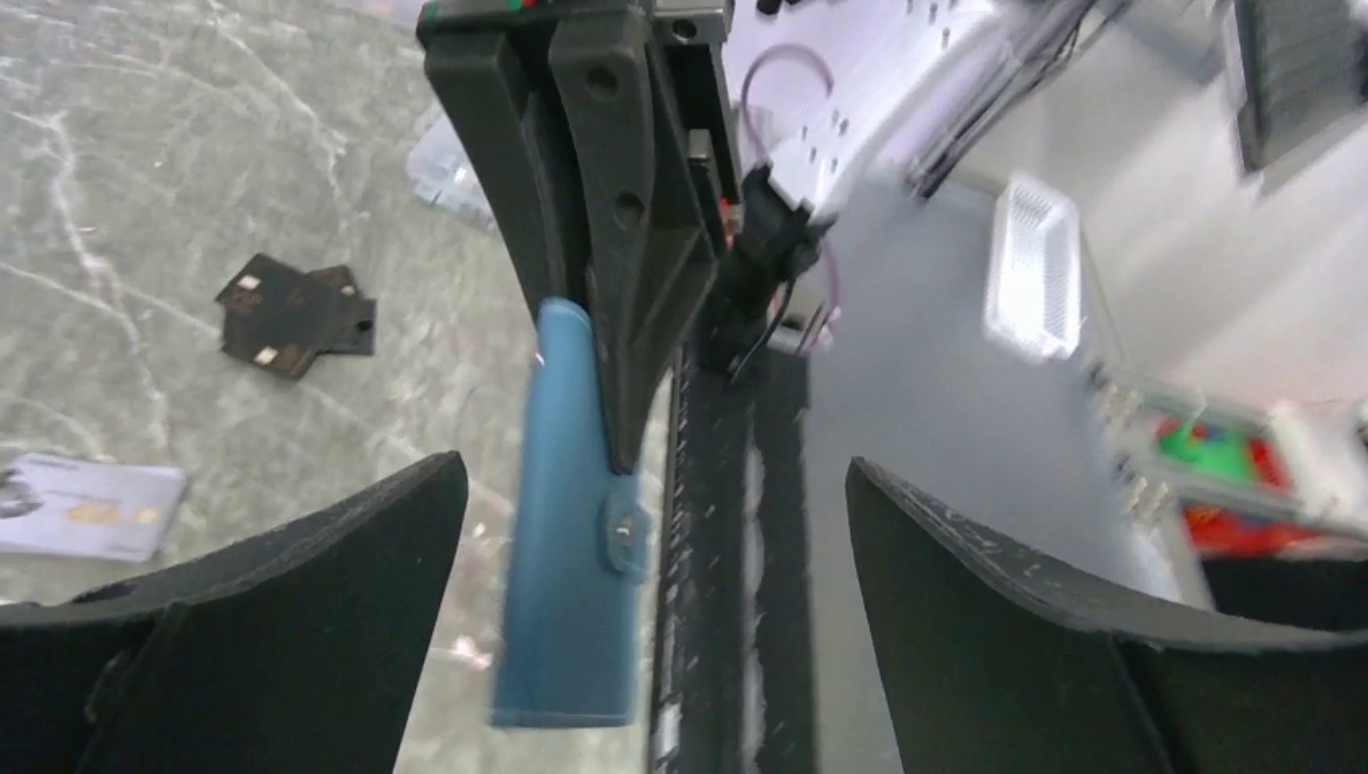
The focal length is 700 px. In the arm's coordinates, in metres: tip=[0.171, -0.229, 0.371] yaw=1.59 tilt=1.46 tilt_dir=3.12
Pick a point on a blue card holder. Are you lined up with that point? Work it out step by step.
Blue card holder: pixel (581, 531)
Spot straight below the gripper: (600, 549)
Offset right in the picture ≈ -0.007 m
Offset up in the picture ≈ 0.002 m
Picture right, in the arm's axes = (cos(yaw), sin(yaw)) = (cos(1.59), sin(1.59)) = (-0.019, 1.000)
Picture up, in the arm's axes = (-sin(yaw), cos(yaw)) = (-1.000, -0.019)
Move = offset right × picture right + offset up × picture up = -0.007 × (-0.019, 1.000) + 0.002 × (-1.000, -0.019) = (-0.002, -0.007) m
Target = tip + move = (0.171, -0.229) + (-0.002, -0.007) = (0.169, -0.236) m
Distance to move = √((-0.002)² + (-0.007)²) = 0.007 m
Lined up (within 0.02 m)? 0.007 < 0.02, so yes
